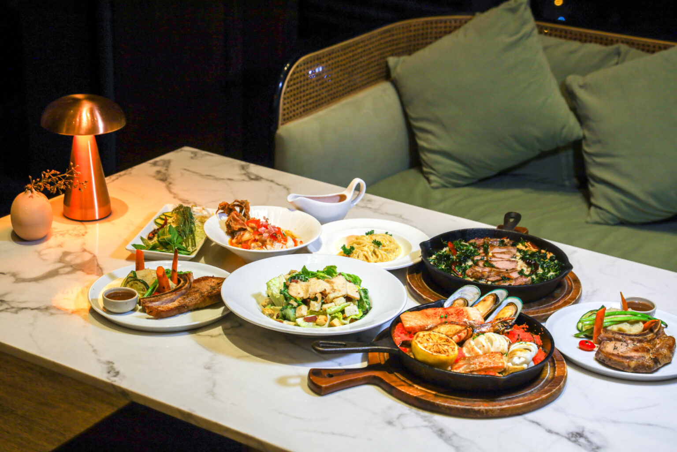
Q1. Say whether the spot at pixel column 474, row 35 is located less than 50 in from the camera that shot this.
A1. Nope.

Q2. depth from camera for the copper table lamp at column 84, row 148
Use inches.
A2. 72.1 in.

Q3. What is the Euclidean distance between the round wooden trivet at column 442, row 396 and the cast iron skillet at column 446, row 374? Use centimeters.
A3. 3.6 cm.

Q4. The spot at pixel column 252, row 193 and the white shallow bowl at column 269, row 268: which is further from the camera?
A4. The spot at pixel column 252, row 193.

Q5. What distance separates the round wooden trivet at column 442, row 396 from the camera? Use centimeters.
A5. 135.3 cm.

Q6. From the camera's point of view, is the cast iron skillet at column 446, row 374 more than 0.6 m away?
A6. Yep.

